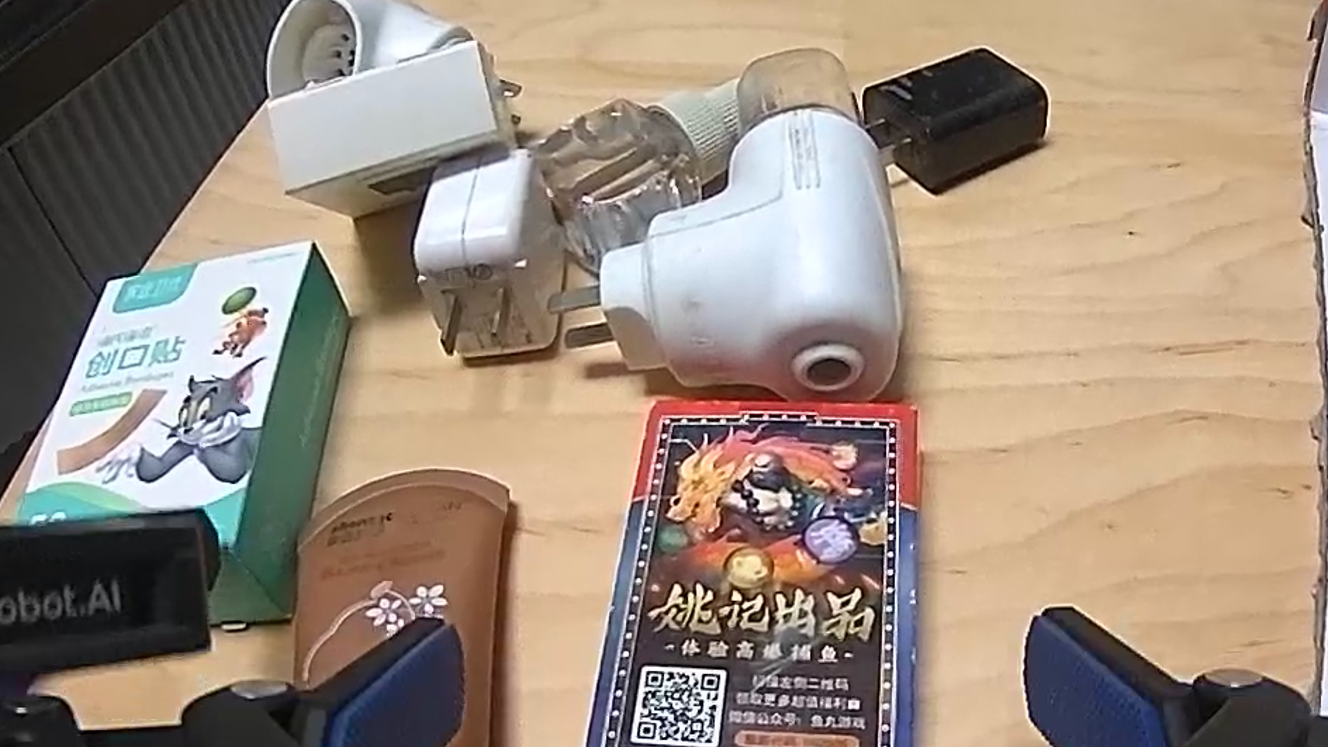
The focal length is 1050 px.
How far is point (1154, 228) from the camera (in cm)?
28.5
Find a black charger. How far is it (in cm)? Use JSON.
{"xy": [960, 116], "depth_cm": 29.4}
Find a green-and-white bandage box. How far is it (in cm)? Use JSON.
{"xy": [194, 376], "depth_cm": 23.4}
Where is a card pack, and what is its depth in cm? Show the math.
Pixel: (758, 599)
Edge pixels: (611, 613), (914, 619)
Span in pixels = √((914 - 611)² + (619 - 613)²) = 303 px
Actual span ≈ 5.8 cm
Distance from the camera = focal length · actual span / span in pixels = 1050 · 5.8 / 303 = 20.1 cm
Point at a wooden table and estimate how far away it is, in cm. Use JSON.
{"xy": [1131, 291], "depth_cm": 26.8}
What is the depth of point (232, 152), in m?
0.360
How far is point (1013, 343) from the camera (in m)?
0.260
